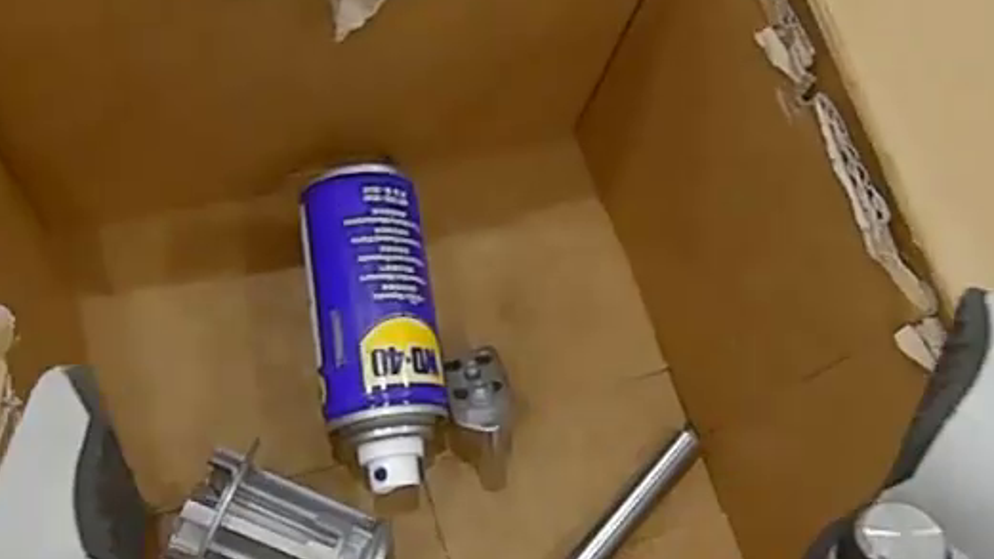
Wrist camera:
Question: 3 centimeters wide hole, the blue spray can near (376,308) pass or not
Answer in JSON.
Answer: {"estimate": false}

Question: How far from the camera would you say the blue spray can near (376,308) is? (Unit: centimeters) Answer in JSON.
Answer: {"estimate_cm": 32.3}

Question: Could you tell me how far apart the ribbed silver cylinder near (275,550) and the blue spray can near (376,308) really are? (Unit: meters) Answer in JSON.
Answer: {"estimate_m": 0.087}

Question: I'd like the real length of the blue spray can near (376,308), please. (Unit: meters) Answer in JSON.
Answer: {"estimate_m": 0.120}

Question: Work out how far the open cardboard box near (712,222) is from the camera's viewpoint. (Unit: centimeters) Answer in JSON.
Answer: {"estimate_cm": 32.7}

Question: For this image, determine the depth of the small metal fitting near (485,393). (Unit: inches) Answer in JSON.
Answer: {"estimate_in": 13.5}

